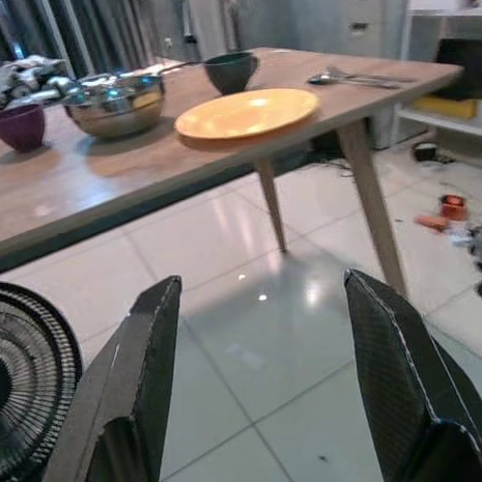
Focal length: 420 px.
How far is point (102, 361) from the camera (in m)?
0.08
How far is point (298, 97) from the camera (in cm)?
63.7
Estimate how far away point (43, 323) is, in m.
0.69
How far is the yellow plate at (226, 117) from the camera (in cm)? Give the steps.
True span ≈ 20.8 cm
Endpoints: (175, 126), (317, 102)
Span in pixels = √((317 - 175)² + (126 - 102)²) = 144 px
Distance = focal length · true span / span in pixels = 420 · 20.8 / 144 = 60.7 cm
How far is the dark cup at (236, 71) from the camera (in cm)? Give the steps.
True span ≈ 8.9 cm
Endpoints: (210, 78), (257, 66)
Span in pixels = √((257 - 210)² + (78 - 66)²) = 49 px
Distance = focal length · true span / span in pixels = 420 · 8.9 / 49 = 76.3 cm
